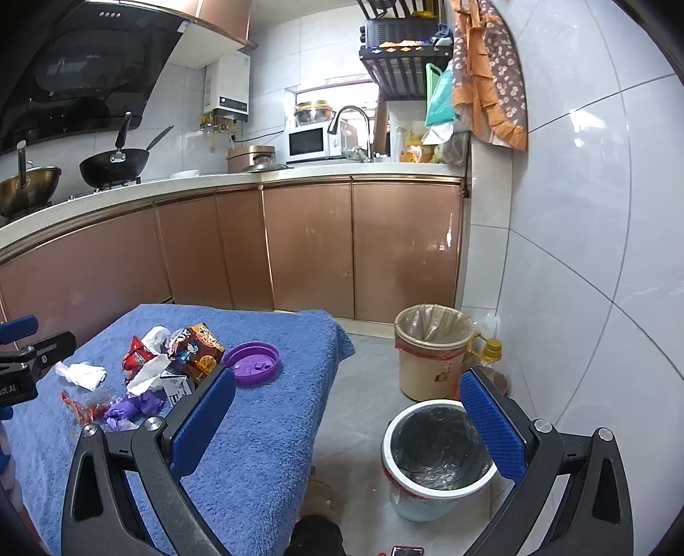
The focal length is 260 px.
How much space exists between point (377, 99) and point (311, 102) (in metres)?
0.491

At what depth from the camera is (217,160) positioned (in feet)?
4.768

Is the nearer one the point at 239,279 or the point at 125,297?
the point at 125,297

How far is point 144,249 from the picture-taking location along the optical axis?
61.6cm

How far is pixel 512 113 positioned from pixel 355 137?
1.138m

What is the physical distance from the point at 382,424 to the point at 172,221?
96.1 cm

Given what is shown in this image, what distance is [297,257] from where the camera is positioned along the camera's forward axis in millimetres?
1229

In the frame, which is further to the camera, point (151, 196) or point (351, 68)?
point (351, 68)

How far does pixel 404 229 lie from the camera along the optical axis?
1.035 m

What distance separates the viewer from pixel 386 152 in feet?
4.730

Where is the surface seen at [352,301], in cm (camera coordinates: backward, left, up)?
(-123.2, -2.4, -4.9)

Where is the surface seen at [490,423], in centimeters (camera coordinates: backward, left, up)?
(-7.7, -5.2, -4.8)

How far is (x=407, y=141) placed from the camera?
1299 mm

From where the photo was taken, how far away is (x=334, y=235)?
113.2 centimetres

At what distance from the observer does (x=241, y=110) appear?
1374 mm

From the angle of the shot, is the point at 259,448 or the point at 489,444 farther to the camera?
the point at 259,448

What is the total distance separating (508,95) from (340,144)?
1.125 m

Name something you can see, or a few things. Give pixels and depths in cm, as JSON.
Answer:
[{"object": "black liner", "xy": [440, 453], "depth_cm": 53.9}, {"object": "oil bottle", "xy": [492, 351], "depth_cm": 57.8}, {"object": "beige lined bin", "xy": [432, 347], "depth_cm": 72.4}]
